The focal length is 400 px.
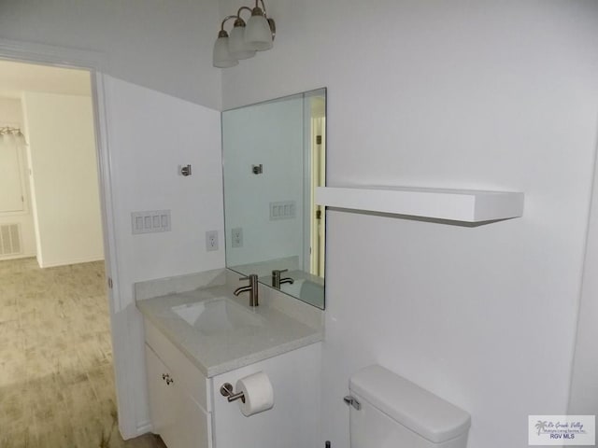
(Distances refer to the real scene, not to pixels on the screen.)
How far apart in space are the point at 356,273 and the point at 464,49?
87cm

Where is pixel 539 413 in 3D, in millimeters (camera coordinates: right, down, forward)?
(650, 514, 1093)

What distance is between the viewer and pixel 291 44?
1.81 meters

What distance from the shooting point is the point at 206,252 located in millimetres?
2414

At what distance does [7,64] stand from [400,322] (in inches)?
181

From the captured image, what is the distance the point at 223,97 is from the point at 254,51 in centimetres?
55

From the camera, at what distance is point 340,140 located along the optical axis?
163 centimetres

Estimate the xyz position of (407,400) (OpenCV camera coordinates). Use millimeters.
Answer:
(355, 578, 1320)

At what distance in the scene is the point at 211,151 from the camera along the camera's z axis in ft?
7.71

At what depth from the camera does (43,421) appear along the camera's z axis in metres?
2.45

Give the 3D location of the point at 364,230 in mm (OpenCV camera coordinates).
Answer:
(254, 23, 1562)

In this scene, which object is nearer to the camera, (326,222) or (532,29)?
(532,29)

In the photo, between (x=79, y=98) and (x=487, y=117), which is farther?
(x=79, y=98)

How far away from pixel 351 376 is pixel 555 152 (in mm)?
1022

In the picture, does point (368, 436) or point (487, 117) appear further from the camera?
point (368, 436)

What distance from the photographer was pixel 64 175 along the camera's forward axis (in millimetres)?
5914

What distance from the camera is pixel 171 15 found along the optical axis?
2150 millimetres

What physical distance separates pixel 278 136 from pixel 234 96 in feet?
1.32

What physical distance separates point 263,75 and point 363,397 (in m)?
1.52

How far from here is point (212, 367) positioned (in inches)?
58.0

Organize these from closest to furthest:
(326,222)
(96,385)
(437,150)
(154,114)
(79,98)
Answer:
(437,150) < (326,222) < (154,114) < (96,385) < (79,98)

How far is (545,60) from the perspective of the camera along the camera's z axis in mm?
1008

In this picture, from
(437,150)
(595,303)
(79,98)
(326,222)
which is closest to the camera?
(595,303)
